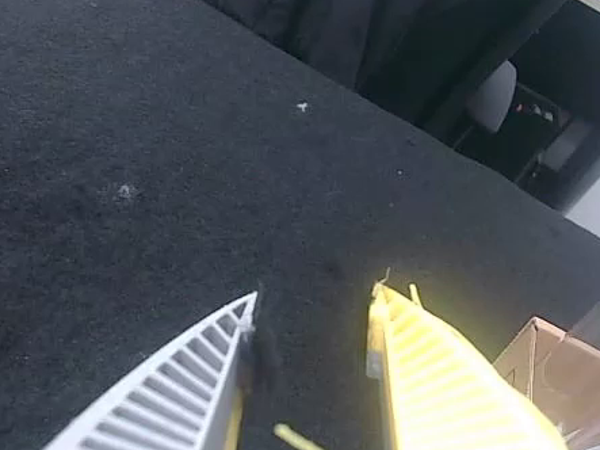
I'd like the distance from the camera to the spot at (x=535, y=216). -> 40.5 centimetres.
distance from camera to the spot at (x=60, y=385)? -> 21.1 centimetres.
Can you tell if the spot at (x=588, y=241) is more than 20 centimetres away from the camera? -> Yes.
